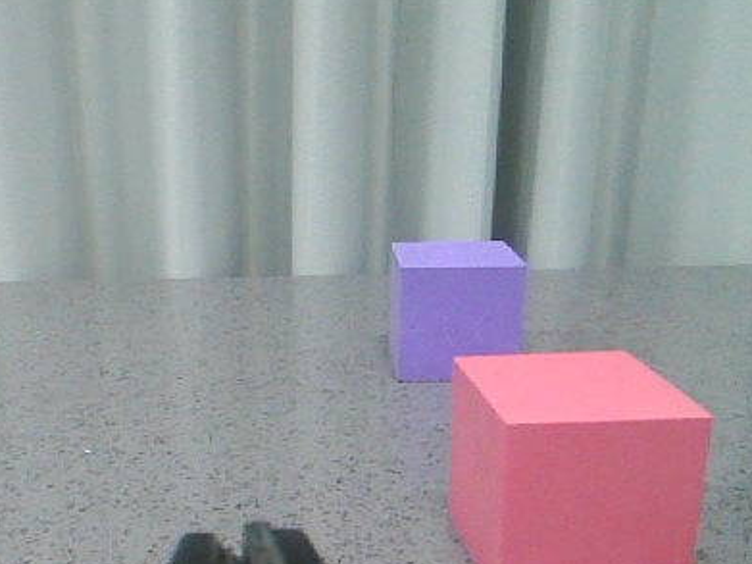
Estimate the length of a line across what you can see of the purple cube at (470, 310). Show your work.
Real size ≈ 6.3 cm
Opposite edges: (393, 310), (524, 310)
Size in pixels = 524 − 393 = 131 px
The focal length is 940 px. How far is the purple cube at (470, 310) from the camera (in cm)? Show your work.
Depth = focal length × real size / size in pixels = 940 × 6.3 / 131 = 45.2 cm
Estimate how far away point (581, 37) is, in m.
0.651
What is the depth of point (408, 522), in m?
0.341
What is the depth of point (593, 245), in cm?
71.5
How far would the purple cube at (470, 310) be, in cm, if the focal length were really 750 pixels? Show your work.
Depth = focal length × real size / size in pixels = 750 × 6.3 / 131 = 36.1 cm
